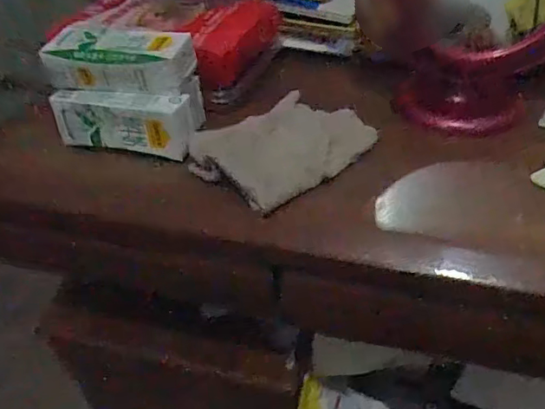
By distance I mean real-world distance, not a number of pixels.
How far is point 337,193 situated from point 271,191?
57mm

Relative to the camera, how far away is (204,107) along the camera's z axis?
53.3 centimetres

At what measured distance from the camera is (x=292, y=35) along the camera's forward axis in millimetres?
636

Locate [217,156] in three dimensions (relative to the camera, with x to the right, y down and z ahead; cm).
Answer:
(-4.3, -3.8, 42.6)

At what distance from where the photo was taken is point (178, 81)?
1.504 ft

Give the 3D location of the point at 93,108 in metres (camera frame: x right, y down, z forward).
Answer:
(-0.152, -0.081, 0.471)

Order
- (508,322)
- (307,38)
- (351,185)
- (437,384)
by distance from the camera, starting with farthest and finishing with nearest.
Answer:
1. (307,38)
2. (437,384)
3. (351,185)
4. (508,322)

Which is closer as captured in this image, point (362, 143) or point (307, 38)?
point (362, 143)

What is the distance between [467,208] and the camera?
1.414 ft

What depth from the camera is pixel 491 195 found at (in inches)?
16.99

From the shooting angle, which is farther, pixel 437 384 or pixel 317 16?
pixel 317 16

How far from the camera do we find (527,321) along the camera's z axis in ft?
1.316

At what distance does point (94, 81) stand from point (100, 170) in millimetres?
75

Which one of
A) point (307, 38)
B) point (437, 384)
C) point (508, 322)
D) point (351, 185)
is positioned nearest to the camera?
point (508, 322)

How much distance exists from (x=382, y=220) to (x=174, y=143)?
18.7 centimetres

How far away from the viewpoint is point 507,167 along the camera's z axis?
1.445ft

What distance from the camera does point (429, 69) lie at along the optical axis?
532mm

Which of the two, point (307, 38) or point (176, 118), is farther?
point (307, 38)

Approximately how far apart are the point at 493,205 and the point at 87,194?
339 mm

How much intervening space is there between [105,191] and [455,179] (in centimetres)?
29.9

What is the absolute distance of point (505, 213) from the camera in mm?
421

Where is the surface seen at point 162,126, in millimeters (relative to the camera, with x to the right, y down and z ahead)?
(-92, -66, 459)

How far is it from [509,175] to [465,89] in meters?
0.123
